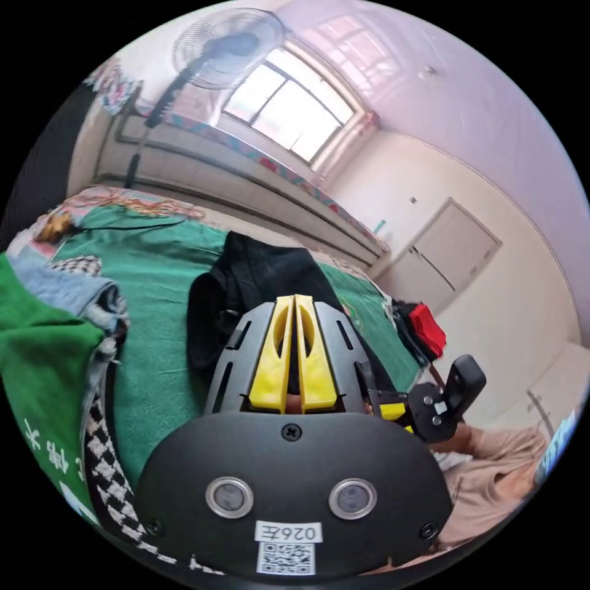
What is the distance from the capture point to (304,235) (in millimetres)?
1691

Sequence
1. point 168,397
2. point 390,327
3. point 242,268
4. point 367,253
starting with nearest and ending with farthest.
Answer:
point 168,397 → point 242,268 → point 390,327 → point 367,253

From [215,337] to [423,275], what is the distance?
9.763ft

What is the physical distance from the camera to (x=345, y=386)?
0.217 ft

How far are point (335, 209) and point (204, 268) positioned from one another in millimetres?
1565

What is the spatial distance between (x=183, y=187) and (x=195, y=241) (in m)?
0.852

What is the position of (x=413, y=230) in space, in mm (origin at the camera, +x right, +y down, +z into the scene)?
(1956, -1169, 2355)

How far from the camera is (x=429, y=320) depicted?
88.8 centimetres

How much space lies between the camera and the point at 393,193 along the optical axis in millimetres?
2551

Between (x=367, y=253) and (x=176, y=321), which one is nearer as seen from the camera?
(x=176, y=321)

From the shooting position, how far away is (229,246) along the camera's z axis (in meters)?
0.443

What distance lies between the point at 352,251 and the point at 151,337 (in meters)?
2.425

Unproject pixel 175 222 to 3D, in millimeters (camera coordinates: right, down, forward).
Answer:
(-377, -240, 426)

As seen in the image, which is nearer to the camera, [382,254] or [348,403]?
[348,403]

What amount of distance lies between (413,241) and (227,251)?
9.794 ft

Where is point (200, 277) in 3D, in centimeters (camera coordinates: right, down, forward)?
(-19.1, -4.5, 30.9)

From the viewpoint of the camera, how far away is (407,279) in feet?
8.118

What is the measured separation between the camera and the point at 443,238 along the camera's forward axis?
79.21 inches

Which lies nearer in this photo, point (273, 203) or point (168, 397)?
point (168, 397)

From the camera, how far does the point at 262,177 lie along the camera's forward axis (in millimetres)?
1052

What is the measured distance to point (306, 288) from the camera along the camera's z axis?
48.2 cm

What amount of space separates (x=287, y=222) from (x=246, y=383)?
1601 millimetres

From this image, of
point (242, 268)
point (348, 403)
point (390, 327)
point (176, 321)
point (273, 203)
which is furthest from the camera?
point (273, 203)
